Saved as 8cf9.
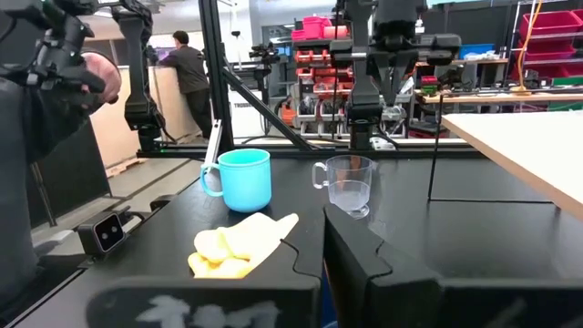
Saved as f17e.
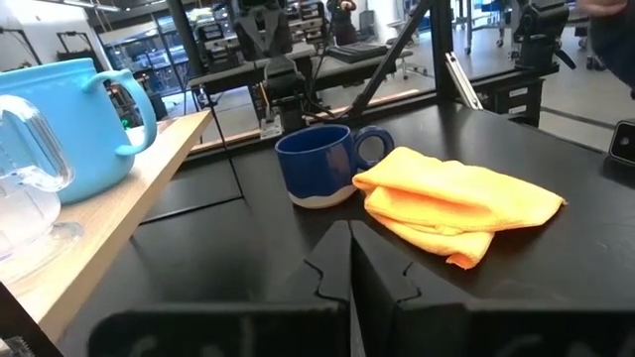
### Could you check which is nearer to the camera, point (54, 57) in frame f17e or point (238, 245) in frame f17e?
point (238, 245) in frame f17e

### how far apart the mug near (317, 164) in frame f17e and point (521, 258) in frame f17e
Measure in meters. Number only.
0.23

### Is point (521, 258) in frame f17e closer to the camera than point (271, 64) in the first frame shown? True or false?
True

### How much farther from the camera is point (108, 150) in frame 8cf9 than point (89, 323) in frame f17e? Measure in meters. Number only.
2.90

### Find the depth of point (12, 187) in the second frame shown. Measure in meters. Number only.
0.15

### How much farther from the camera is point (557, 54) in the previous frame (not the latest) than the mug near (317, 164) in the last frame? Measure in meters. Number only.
2.93

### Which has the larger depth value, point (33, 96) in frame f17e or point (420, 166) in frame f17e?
point (420, 166) in frame f17e

